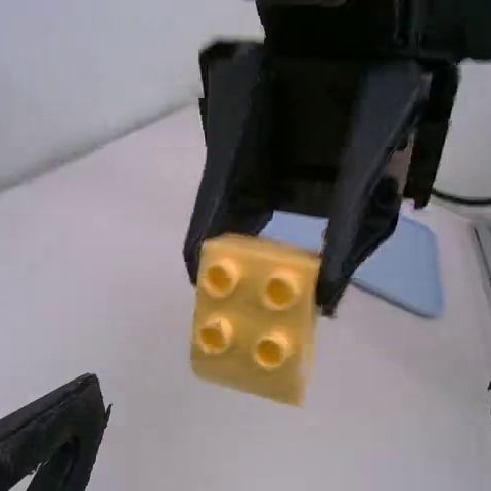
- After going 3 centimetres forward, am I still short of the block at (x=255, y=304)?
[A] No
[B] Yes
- [A]
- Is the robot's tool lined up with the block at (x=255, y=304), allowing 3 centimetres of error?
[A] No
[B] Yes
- [B]
